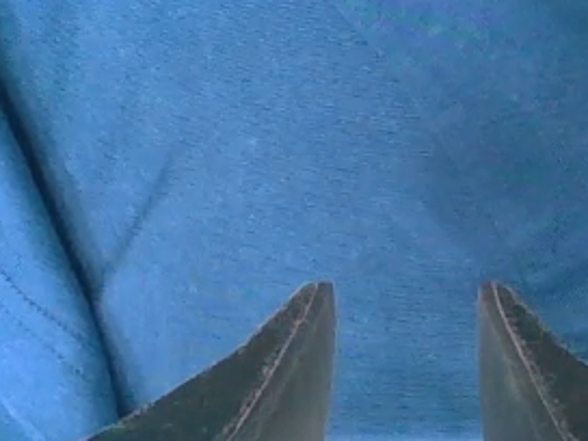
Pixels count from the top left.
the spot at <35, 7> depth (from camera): 8.0 inches
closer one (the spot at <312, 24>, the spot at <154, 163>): the spot at <312, 24>
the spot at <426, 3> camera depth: 6.6 inches
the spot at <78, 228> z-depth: 8.7 inches
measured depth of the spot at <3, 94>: 8.4 inches
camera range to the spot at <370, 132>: 7.2 inches
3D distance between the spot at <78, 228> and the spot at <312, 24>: 3.3 inches
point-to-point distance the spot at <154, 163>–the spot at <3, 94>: 1.6 inches
